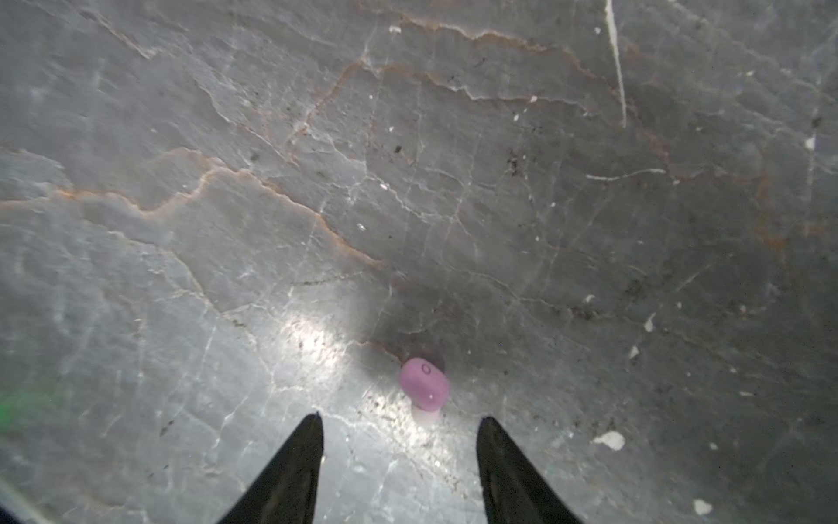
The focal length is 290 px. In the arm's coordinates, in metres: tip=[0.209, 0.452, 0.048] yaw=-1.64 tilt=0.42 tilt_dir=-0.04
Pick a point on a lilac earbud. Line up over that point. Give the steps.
Lilac earbud: pixel (423, 386)
Where the gripper would land: (406, 394)
Gap right in the picture ≈ 0.007 m
Gap up in the picture ≈ 0.003 m
Picture right, in the arm's axes = (cos(yaw), sin(yaw)) = (cos(-1.64), sin(-1.64)) = (-0.069, -0.998)
Picture up, in the arm's axes = (-sin(yaw), cos(yaw)) = (0.998, -0.069)
Move = gap right × picture right + gap up × picture up = 0.007 × (-0.069, -0.998) + 0.003 × (0.998, -0.069) = (0.003, -0.007) m
Goal = tip + move = (0.209, 0.452) + (0.003, -0.007) = (0.212, 0.445) m
Distance to move = √(0.003² + (-0.007)²) = 0.008 m
Lined up already (within 0.02 m)? 0.008 < 0.02, so yes
